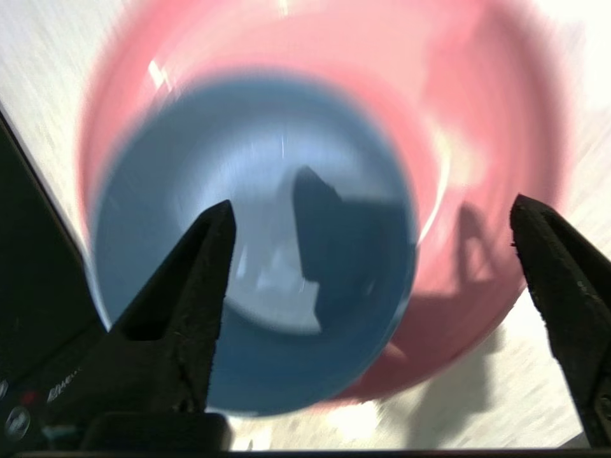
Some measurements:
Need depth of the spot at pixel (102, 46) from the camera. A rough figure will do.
About 0.25 metres.
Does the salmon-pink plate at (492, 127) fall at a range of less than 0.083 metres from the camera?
No.
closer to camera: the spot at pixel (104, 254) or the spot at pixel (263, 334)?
The spot at pixel (104, 254).
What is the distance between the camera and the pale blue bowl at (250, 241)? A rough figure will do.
About 0.20 metres.
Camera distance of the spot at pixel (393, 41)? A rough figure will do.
About 0.19 metres.
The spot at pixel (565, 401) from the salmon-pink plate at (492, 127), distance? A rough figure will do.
About 0.12 metres.
